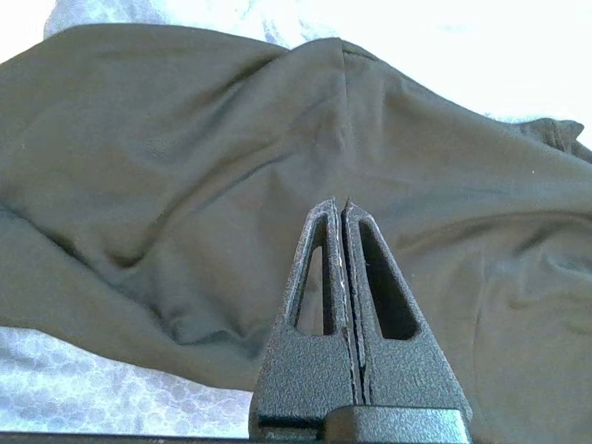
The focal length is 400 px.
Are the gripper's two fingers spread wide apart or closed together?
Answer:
closed together
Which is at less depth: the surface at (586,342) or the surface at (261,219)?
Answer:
the surface at (261,219)
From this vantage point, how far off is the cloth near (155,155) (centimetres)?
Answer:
20.7 centimetres
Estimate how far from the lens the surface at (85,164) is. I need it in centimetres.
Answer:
20.2 centimetres
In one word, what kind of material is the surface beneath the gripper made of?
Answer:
fabric
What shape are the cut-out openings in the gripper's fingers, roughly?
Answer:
long and tapered, roughly triangular
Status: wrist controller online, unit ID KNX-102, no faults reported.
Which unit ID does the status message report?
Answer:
KNX-102
